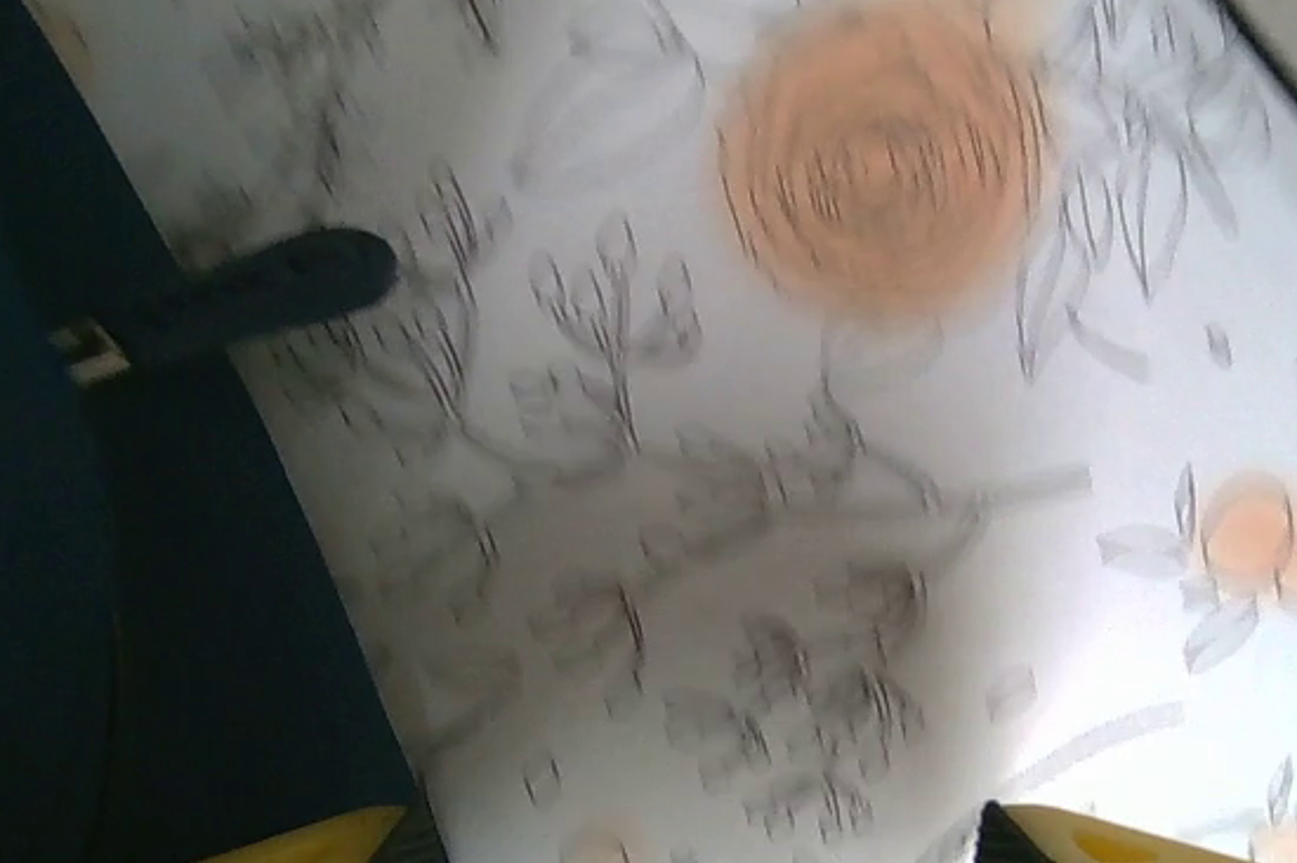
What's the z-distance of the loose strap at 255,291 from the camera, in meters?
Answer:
0.100
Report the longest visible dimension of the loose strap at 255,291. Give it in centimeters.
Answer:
4.0
